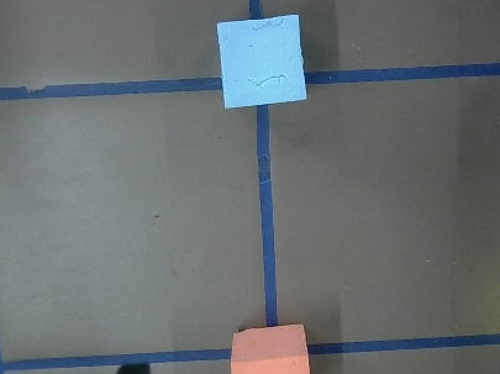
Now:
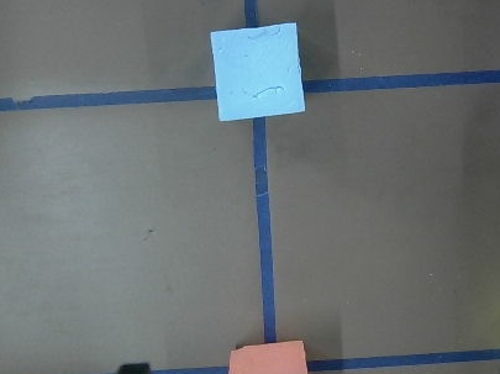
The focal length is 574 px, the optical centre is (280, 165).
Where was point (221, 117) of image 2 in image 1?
[227, 105]
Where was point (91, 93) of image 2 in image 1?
[102, 82]
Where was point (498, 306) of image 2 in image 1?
[492, 292]
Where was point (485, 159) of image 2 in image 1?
[480, 149]
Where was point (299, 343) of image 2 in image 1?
[299, 327]
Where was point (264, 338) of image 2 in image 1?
[266, 322]
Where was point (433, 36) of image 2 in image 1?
[430, 30]
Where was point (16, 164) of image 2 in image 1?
[29, 151]
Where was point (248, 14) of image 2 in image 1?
[253, 7]
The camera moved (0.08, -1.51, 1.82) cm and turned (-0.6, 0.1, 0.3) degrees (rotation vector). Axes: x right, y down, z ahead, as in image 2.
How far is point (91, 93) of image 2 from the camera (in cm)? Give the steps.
In image 1: (102, 82)
Lens distortion: small
With the camera's turn undone = (102, 82) rotated by (0.6, -0.1, -0.3) degrees = (100, 77)
Shift in y = 77 - 93 = -16 px
Pixels from centre = 77 - 165 = -88 px
Depth = (focal length · move down - pixels from centre · move ahead) / shift = (574 · (-1.51) - (-88) · 1.82) / (-16) = (-866.74 - (-160.16)) / (-16) = -706.58 / (-16) = 44.2 cm
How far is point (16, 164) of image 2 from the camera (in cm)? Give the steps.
In image 1: (29, 151)
Lens distortion: small
With the camera's turn undone = (29, 151) rotated by (0.6, -0.1, -0.3) degrees = (28, 146)
Shift in y = 146 - 164 = -18 px
Pixels from centre = 146 - 165 = -19 px
Depth = (focal length · move down - pixels from centre · move ahead) / shift = (574 · (-1.51) - (-19) · 1.82) / (-18) = (-866.74 - (-34.58)) / (-18) = -832.16 / (-18) = 46.2 cm
